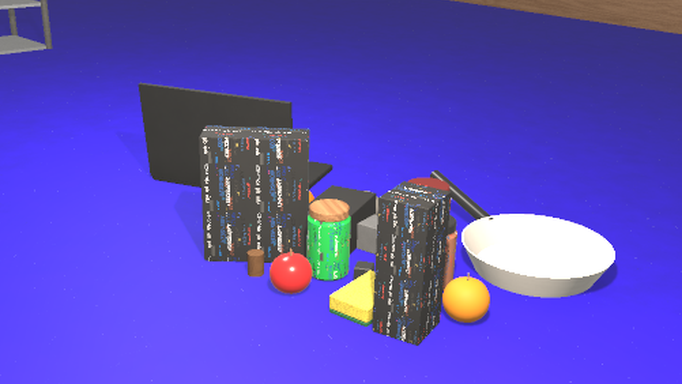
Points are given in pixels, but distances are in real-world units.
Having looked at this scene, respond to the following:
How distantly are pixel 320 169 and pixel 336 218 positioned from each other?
0.484 m

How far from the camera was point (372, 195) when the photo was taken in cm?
132.7

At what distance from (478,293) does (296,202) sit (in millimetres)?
320

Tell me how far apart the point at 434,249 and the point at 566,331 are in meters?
0.235

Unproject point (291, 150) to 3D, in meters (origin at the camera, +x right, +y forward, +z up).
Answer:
(-0.073, 1.165, 0.062)

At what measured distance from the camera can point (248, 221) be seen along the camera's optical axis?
1208 mm

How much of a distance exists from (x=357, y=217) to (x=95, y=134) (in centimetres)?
84.5

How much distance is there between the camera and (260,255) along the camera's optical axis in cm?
117.7

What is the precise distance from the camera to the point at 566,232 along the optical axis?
51.33 inches

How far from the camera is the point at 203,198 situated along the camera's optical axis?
1.194 metres

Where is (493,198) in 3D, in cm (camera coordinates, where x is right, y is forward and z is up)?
(30.1, 152.4, -1.2)

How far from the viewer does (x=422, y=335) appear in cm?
102.3

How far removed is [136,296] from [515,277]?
552mm

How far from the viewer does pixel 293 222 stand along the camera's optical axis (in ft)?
3.963

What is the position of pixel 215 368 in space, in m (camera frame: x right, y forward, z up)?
(-0.155, 0.959, -0.219)

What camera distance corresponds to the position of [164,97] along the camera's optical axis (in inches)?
57.80

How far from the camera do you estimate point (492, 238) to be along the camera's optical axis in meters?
1.310
